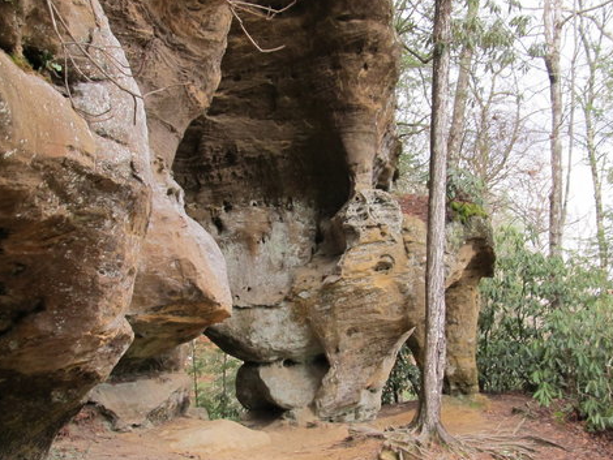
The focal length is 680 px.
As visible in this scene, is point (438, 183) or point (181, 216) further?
point (438, 183)

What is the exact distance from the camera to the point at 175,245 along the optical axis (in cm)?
700

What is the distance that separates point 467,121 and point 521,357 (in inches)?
373

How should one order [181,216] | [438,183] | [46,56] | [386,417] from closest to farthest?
[46,56]
[181,216]
[438,183]
[386,417]

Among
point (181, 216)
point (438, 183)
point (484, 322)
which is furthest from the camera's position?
point (484, 322)

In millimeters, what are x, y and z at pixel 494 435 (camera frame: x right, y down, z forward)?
(2702, 2955, 9495)

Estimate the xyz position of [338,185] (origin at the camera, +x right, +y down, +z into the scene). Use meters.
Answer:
(0.53, -0.73, 11.34)

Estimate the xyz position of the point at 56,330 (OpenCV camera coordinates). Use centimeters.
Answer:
(-168, 68, 451)

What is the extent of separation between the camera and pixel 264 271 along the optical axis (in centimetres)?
1113

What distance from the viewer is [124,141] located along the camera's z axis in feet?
15.6

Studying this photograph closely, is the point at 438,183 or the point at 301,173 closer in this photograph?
the point at 438,183

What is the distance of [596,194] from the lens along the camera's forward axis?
69.4 ft

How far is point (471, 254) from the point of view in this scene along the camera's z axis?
1162 cm

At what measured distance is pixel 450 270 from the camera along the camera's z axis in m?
11.0

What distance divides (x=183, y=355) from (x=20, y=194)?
25.1 feet

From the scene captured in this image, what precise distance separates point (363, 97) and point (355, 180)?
1.27m

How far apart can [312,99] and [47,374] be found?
22.7 ft

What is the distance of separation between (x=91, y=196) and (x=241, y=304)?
6881 mm

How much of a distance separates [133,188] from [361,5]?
6.48m

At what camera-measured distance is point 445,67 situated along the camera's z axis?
30.8 ft

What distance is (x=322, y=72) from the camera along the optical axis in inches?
411

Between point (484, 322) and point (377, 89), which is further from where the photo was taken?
point (484, 322)

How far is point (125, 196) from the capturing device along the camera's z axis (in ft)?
14.4
